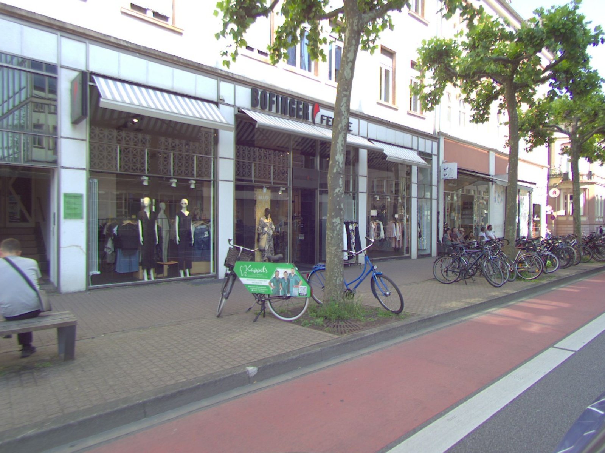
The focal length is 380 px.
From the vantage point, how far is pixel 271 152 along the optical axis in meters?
16.5

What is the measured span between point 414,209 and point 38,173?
43.0 feet

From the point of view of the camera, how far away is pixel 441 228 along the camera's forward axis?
58.0 feet

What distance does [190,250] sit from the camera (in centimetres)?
957

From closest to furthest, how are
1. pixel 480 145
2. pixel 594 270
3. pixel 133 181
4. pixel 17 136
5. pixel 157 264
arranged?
1. pixel 17 136
2. pixel 157 264
3. pixel 594 270
4. pixel 133 181
5. pixel 480 145

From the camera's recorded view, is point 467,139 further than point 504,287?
Yes

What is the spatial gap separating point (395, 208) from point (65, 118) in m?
14.5

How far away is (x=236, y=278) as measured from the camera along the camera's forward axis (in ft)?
20.4

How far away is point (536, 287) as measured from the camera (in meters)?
9.07

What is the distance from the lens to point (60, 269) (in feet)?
24.4

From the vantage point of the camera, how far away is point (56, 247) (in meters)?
7.45

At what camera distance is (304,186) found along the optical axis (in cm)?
1172

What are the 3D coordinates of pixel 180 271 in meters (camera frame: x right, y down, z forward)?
(-3.09, 1.10, 9.47)

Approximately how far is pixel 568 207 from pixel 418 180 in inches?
1219

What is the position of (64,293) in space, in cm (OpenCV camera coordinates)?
(-474, 128, 741)

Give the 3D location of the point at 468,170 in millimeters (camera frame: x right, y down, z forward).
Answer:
(7562, -2466, 17180)

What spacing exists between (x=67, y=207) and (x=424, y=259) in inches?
488

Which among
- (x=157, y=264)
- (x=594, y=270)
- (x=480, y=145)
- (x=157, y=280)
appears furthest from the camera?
(x=480, y=145)

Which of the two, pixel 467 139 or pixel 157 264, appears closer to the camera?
pixel 157 264

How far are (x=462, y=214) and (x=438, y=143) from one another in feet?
24.5

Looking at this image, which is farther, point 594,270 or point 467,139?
point 467,139

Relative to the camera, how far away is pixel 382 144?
45.7 feet

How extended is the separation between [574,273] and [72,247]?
13.5m
